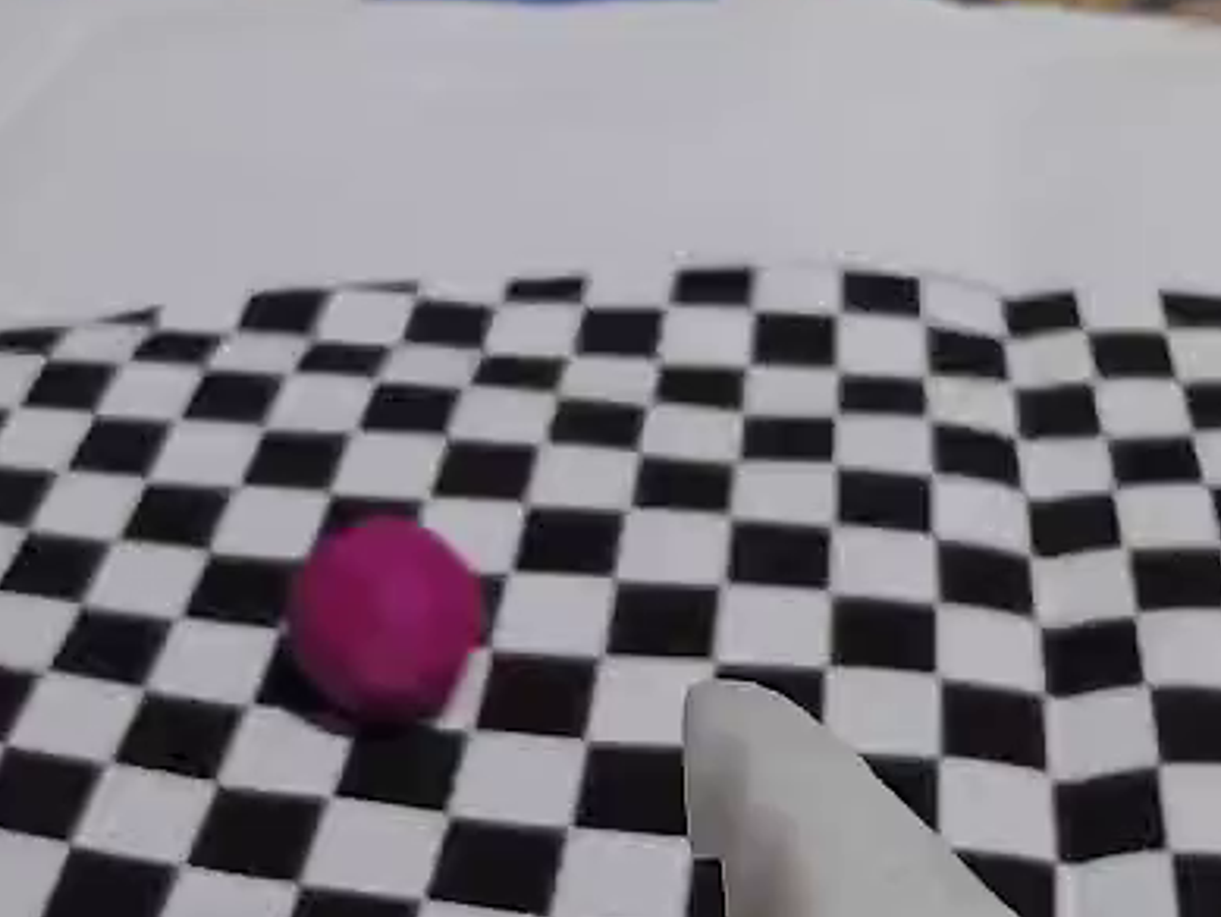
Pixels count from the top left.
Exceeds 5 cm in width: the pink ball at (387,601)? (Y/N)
N
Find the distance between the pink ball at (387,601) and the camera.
approx. 11 in
